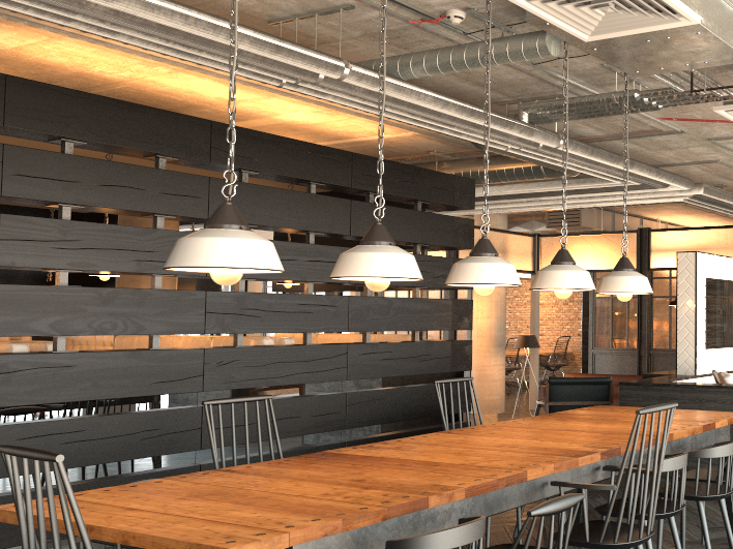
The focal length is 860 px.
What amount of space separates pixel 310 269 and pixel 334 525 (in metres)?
4.44

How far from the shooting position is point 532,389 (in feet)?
43.8

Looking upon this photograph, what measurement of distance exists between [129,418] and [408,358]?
237 cm

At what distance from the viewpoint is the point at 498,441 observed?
4.32 m

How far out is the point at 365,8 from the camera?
506cm

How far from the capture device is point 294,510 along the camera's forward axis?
9.82 ft

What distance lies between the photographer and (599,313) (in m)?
13.8

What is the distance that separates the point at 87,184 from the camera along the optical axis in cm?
606

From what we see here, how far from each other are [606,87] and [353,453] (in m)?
3.39

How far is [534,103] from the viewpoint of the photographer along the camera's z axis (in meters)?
6.09

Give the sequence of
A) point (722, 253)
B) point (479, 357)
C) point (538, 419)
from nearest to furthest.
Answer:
1. point (538, 419)
2. point (722, 253)
3. point (479, 357)

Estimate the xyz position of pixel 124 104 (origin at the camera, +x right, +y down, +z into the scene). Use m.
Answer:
(-1.39, -1.05, 6.22)

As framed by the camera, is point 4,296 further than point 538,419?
Yes

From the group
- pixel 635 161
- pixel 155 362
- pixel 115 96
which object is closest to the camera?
pixel 155 362

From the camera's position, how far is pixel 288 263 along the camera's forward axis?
701 cm

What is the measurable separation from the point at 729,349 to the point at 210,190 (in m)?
5.52

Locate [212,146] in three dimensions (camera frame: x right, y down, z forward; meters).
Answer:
(-0.97, -0.87, 6.62)

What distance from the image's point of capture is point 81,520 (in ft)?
9.22

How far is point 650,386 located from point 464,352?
5.98 ft

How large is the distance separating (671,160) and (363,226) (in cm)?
339

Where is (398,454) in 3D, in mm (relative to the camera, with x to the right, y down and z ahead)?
(142, 807, 4066)

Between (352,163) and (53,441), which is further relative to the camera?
(352,163)

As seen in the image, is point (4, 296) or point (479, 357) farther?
point (479, 357)
